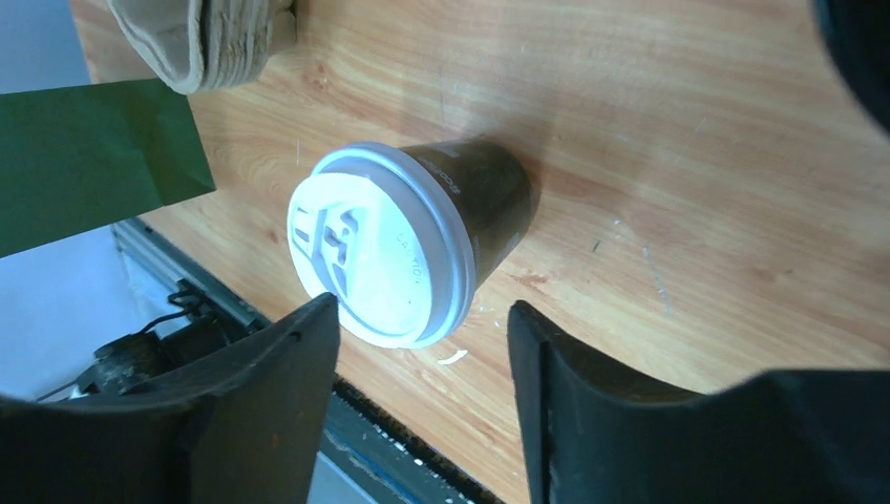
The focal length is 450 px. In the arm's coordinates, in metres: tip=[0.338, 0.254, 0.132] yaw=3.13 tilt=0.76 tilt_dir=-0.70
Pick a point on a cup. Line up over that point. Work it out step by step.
Cup: pixel (409, 215)
Spot straight below the gripper: (458, 279)
Offset right in the image ≈ -0.015 m
Offset up in the image ≈ 0.024 m
Image right, in the arm's axes = (cos(yaw), sin(yaw)) = (cos(3.13), sin(3.13)) = (-1.000, 0.012)
Image up, in the arm's axes = (-sin(yaw), cos(yaw)) = (-0.012, -1.000)
Move = offset right × image right + offset up × image up = -0.015 × (-1.000, 0.012) + 0.024 × (-0.012, -1.000) = (0.015, -0.024) m
Target = tip + move = (0.338, 0.254) + (0.015, -0.024) = (0.353, 0.230) m
Length of the move = √(0.015² + (-0.024)²) = 0.028 m
Lined up to begin with (within 0.02 m)? 0.028 ≥ 0.02, so no
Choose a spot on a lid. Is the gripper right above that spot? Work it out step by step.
Lid: pixel (368, 246)
Spot straight below the gripper: (458, 279)
Offset right in the image ≈ -0.038 m
Offset up in the image ≈ 0.007 m
Image right, in the arm's axes = (cos(yaw), sin(yaw)) = (cos(3.13), sin(3.13)) = (-1.000, 0.012)
Image up, in the arm's axes = (-sin(yaw), cos(yaw)) = (-0.012, -1.000)
Move = offset right × image right + offset up × image up = -0.038 × (-1.000, 0.012) + 0.007 × (-0.012, -1.000) = (0.038, -0.007) m
Target = tip + move = (0.338, 0.254) + (0.038, -0.007) = (0.376, 0.247) m
Length of the move = √(0.038² + (-0.007)²) = 0.039 m
Lined up (within 0.02 m)? 0.039 ≥ 0.02, so no
